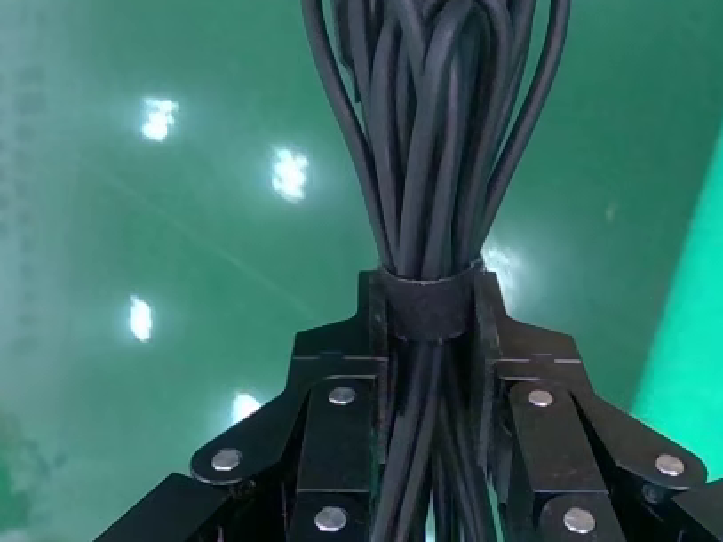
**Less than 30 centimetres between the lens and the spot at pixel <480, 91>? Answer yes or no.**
Yes

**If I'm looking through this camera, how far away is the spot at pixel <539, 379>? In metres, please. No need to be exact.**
0.13

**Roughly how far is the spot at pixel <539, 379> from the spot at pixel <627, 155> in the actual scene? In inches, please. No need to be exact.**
14

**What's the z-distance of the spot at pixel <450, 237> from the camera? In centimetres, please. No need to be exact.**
15

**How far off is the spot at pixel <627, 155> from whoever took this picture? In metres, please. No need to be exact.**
0.44

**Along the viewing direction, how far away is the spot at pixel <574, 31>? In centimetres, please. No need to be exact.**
46

